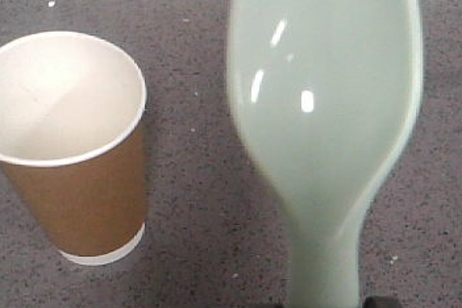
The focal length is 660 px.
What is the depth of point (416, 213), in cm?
47.2
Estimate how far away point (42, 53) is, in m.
0.362
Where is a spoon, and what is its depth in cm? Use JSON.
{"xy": [324, 54], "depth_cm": 13.0}
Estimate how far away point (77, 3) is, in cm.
55.5
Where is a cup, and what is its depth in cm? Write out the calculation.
Position in the image: (54, 100)
Edges: (9, 44), (145, 219)
Apparent span = sqrt((145 - 9)**2 + (219 - 44)**2) = 222 px
True span ~ 12.8 cm
Distance from the camera = focal length * true span / apparent span = 660 * 12.8 / 222 = 38.1 cm
